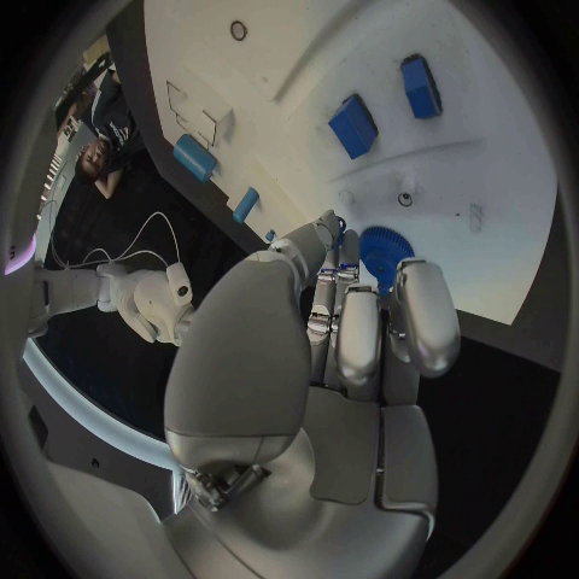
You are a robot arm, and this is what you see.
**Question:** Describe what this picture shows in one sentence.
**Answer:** A grey robotic hand reaches toward a white surface holding several blue objects, with another robot arm and a person in a dark shirt off to the left.

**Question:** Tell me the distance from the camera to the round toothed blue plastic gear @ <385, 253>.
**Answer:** 13.9 centimeters.

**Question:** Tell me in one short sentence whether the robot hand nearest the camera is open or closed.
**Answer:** The hand is partly open, with its fingers curled.

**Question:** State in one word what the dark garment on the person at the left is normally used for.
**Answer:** Wearing

